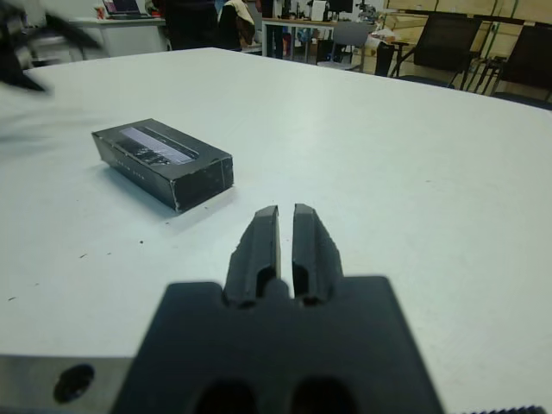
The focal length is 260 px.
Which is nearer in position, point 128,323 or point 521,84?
point 128,323

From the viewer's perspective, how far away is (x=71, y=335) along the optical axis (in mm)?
114

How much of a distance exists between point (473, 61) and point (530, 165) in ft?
8.23

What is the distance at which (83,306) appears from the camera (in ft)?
0.41

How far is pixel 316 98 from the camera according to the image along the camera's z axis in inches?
16.80

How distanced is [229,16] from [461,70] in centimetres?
194.7

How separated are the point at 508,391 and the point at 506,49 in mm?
2769

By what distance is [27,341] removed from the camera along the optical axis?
0.362 ft

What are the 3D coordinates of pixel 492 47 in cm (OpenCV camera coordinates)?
(163.9, -136.8, 195.5)

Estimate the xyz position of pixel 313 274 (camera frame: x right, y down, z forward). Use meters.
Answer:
(0.008, 0.015, 0.074)

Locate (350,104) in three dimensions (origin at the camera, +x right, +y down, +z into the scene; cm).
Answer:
(10.4, -18.4, 40.4)

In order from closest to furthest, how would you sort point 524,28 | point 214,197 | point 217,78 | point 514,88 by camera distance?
point 214,197 → point 217,78 → point 524,28 → point 514,88

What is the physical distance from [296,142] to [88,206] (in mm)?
202

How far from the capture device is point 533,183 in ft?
0.77

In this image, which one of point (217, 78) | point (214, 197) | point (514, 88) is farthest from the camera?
point (514, 88)

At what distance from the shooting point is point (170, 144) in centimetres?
20.9

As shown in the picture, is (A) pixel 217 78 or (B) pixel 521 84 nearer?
(A) pixel 217 78

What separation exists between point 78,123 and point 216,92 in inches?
8.31

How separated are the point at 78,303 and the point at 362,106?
16.31 inches

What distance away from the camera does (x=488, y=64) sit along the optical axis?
1879 millimetres

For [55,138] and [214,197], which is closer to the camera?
[214,197]

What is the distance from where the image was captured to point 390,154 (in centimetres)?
27.1

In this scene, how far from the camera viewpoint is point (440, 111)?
1.281ft
